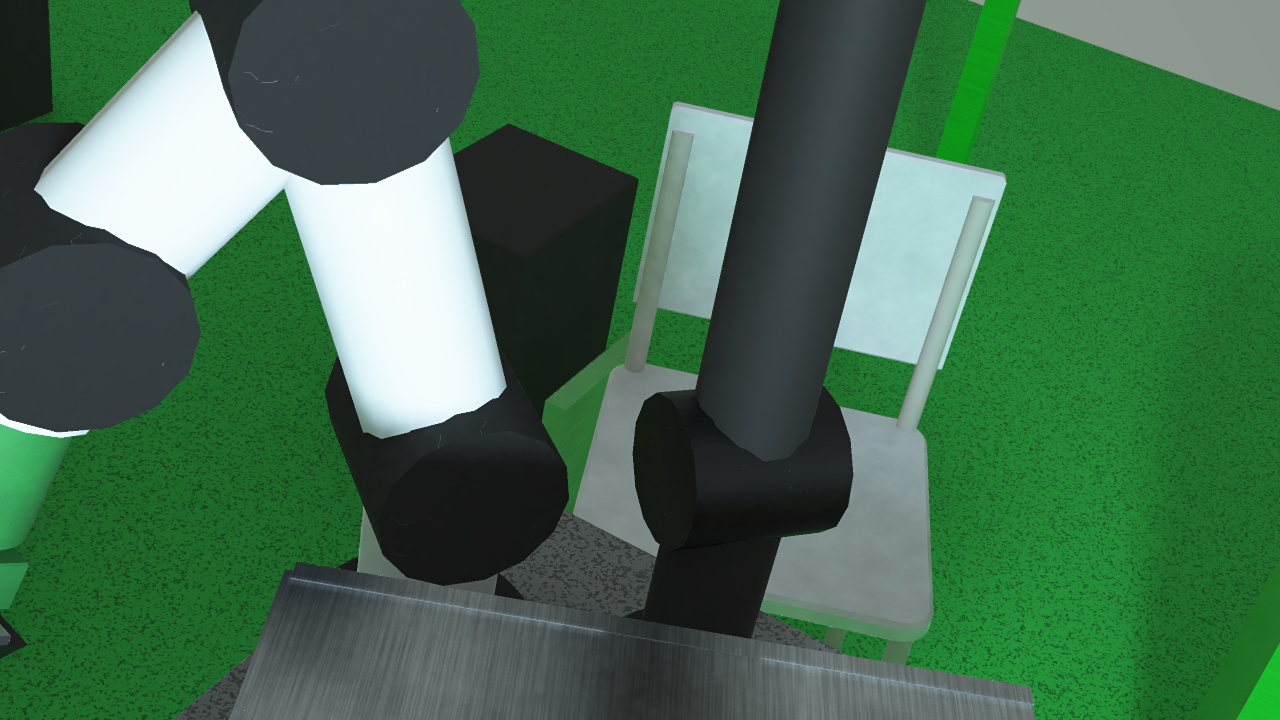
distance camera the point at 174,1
154.2 inches
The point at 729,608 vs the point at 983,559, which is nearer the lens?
the point at 729,608
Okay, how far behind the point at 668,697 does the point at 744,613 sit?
11.9 inches
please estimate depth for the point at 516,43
160.3 inches
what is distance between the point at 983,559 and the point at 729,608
72.6 inches
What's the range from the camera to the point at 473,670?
23.6 inches
